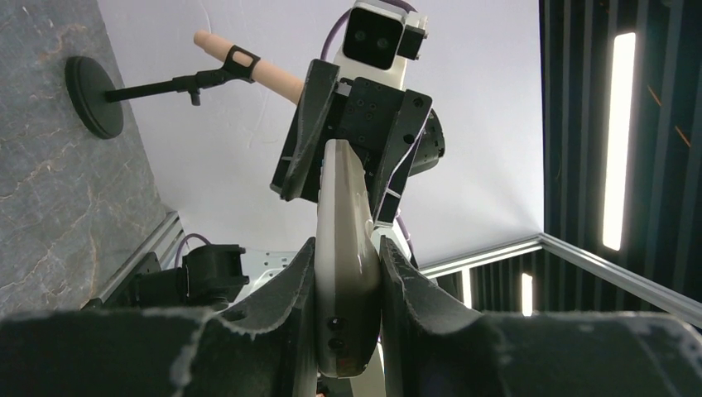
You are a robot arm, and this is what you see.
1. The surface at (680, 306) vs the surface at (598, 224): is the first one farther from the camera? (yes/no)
No
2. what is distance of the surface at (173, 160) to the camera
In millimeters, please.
Estimated at 744 millimetres.
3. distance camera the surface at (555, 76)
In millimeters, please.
About 2183 millimetres.
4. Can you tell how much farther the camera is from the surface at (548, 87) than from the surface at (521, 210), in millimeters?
1269 millimetres behind.
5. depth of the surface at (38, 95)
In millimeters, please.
The depth is 390 millimetres.
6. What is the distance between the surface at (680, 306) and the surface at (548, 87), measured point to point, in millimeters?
Approximately 1863 millimetres.
